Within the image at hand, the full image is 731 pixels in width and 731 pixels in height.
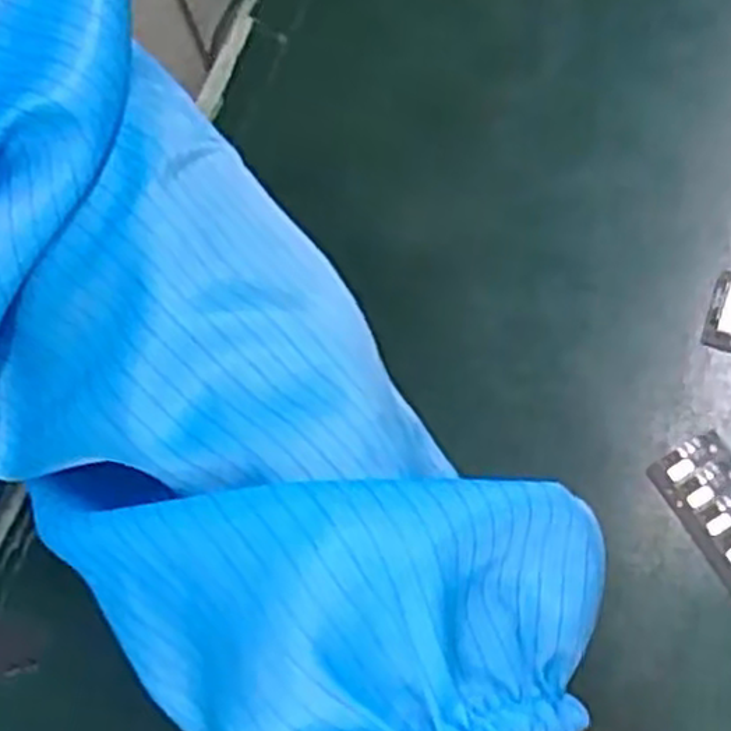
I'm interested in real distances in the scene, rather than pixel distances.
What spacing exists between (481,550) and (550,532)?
0.019m

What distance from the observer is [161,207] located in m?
0.252

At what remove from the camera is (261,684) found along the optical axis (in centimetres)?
19.5

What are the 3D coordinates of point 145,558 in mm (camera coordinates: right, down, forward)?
(-48, 44, 222)

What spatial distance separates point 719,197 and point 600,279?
0.160 feet

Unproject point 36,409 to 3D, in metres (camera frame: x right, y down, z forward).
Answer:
(-0.081, 0.013, 0.266)

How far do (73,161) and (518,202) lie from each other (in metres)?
0.134

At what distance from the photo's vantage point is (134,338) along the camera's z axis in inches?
9.58

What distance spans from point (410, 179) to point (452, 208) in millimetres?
18

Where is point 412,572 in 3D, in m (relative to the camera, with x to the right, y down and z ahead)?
(0.010, 0.043, 0.199)

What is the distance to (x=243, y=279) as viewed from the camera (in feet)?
0.817

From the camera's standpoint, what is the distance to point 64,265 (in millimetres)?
259

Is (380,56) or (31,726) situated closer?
(31,726)

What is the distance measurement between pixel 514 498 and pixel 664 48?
0.670 feet

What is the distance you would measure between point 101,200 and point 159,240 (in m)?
0.020

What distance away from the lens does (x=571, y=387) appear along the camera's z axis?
0.298 metres

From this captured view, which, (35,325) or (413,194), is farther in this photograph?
(413,194)

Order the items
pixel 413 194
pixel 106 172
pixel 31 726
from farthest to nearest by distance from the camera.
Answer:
pixel 413 194 → pixel 31 726 → pixel 106 172

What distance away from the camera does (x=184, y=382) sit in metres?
0.238

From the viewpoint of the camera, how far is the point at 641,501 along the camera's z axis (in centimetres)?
27.9

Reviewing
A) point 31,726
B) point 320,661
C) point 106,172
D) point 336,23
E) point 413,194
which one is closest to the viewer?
point 320,661

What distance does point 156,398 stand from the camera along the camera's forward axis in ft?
0.782
